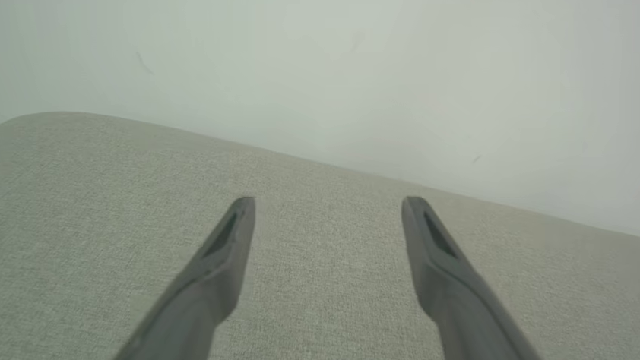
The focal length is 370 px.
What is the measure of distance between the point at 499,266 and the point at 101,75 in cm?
60.0

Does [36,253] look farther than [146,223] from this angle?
No

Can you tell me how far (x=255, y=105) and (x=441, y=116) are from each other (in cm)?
29.9

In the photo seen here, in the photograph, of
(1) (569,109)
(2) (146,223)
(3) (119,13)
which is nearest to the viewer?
(2) (146,223)

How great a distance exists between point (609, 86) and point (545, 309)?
1.458 feet

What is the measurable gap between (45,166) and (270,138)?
334 mm

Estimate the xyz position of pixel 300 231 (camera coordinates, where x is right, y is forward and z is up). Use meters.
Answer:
(-0.018, 0.324, -0.045)

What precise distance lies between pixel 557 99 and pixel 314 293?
0.533m

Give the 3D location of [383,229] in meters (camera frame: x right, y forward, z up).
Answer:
(0.060, 0.355, -0.048)

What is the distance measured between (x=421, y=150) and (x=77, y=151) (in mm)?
487

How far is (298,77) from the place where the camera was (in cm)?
56.2

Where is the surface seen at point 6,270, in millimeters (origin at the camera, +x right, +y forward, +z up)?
(-202, 233, -59)

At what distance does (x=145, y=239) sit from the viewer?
278 mm

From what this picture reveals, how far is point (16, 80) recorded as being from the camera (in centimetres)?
56.1

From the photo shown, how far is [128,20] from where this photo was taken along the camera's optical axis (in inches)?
20.45

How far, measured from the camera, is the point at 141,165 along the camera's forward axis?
356 mm

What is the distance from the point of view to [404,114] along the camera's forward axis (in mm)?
591

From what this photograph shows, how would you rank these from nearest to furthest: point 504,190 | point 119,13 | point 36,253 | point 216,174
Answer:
point 36,253, point 216,174, point 119,13, point 504,190

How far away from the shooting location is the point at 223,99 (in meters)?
0.579

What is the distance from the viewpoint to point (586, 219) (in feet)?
2.289

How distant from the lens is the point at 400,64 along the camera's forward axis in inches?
21.73

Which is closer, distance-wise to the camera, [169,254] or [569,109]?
[169,254]

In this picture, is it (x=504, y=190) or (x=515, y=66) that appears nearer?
(x=515, y=66)
